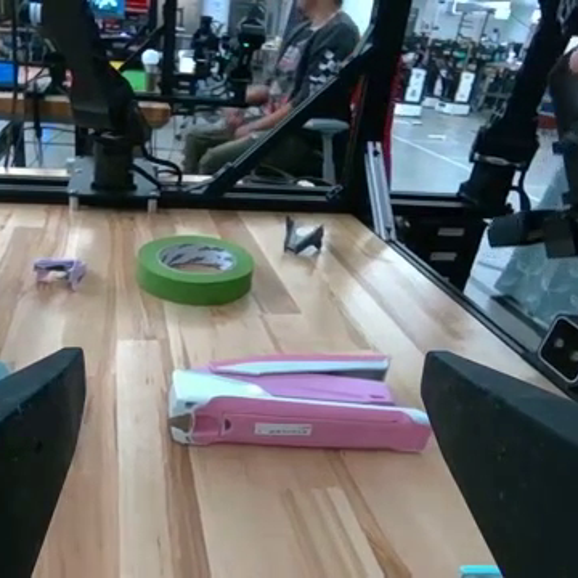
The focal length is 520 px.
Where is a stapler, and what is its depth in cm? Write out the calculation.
Position in the image: (276, 400)
Edges: (169, 395), (393, 403)
Size in pixels = √((393 − 169)² + (403 − 395)²) = 224 px
Real size ≈ 15.3 cm
Depth = focal length × real size ÷ size in pixels = 520 × 15.3 ÷ 224 = 35.5 cm
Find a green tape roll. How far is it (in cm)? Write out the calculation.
Position in the image: (215, 286)
Edges: (137, 270), (252, 270)
Size in pixels = 252 − 137 = 115 px
Real size ≈ 11.7 cm
Depth = focal length × real size ÷ size in pixels = 520 × 11.7 ÷ 115 = 52.9 cm
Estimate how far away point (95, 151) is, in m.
0.72
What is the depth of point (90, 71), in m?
0.62
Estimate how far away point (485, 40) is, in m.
3.91
